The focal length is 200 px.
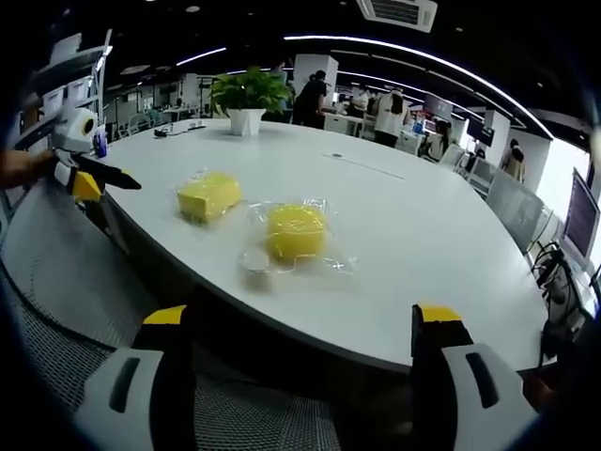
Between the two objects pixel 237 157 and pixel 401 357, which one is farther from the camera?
pixel 237 157

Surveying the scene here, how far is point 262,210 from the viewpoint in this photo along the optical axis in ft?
1.057

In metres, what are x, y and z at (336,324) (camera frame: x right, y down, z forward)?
(0.034, 0.100, 0.174)

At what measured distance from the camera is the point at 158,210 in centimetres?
28.9

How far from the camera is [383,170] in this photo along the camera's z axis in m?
0.601

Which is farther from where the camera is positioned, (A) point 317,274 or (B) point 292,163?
(B) point 292,163

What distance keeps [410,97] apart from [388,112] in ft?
13.523

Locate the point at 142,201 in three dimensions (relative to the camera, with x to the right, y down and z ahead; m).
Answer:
(-0.329, -0.043, 0.307)

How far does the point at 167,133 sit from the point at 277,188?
978mm

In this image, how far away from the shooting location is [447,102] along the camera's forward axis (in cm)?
216.6

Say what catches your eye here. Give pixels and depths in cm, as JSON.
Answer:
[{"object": "table", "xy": [441, 282], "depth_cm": 22.5}]

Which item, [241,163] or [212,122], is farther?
[212,122]

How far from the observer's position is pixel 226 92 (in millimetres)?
658

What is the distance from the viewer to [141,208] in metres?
0.290

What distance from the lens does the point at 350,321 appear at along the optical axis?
178 millimetres

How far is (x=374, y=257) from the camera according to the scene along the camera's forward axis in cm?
25.9

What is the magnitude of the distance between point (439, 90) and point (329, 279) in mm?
6964

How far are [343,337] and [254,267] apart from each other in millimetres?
124
